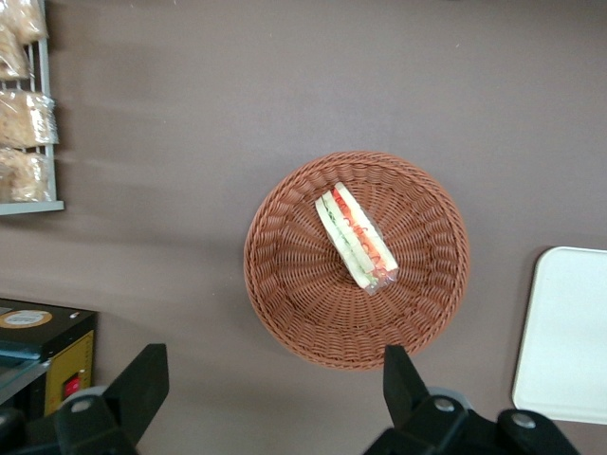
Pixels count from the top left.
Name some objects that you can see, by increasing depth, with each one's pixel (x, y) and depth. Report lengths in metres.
- wrapped sandwich: [358, 241]; 0.432 m
- black and yellow box: [46, 352]; 0.440 m
- wrapped bread: [27, 118]; 0.469 m
- wrapped bread: [7, 174]; 0.475 m
- wrapped bread: [29, 178]; 0.478 m
- gray wire rack: [37, 52]; 0.494 m
- brown wicker basket: [299, 285]; 0.528 m
- white plastic tray: [561, 374]; 0.554 m

